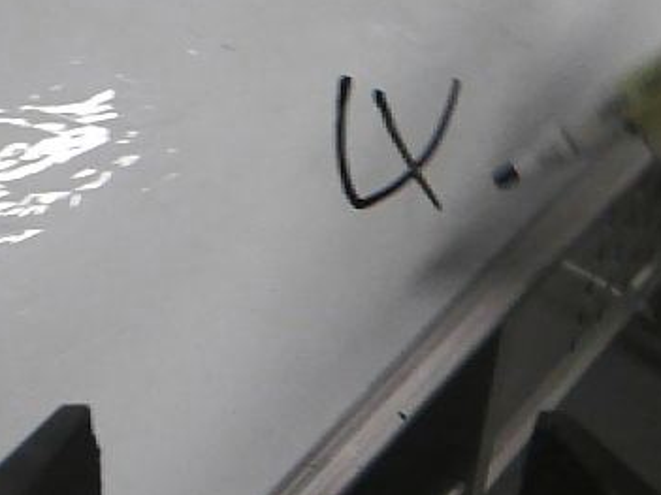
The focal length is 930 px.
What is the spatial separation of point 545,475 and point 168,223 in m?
0.181

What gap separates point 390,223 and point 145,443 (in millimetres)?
107

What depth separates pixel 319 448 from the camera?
299 millimetres

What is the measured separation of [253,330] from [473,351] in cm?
8.6

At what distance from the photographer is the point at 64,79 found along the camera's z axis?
0.818ft

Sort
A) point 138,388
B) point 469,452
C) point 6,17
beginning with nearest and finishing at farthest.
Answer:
point 6,17, point 138,388, point 469,452

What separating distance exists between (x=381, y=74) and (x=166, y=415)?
5.11 inches

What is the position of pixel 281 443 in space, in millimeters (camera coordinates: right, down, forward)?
(-15, 61, 292)

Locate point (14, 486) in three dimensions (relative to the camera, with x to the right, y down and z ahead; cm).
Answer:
(-3.0, 2.3, 9.0)

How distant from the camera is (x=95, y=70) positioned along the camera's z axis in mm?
254

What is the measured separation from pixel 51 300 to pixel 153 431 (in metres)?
0.049

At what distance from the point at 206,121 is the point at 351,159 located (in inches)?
2.10

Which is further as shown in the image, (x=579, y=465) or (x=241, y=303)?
(x=241, y=303)

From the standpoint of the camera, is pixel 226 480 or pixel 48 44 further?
pixel 226 480

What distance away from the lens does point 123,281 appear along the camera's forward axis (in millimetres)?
261

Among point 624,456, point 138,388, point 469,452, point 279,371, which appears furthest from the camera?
point 624,456

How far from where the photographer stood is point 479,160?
333 mm

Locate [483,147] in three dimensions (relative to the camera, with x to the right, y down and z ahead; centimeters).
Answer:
(5.5, -3.6, 33.4)

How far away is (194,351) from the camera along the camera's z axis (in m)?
0.273

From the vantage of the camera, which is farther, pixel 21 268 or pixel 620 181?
pixel 620 181

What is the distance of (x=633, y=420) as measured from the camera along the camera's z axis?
1.222 meters

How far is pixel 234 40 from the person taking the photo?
0.908 feet

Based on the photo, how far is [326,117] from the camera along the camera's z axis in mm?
296
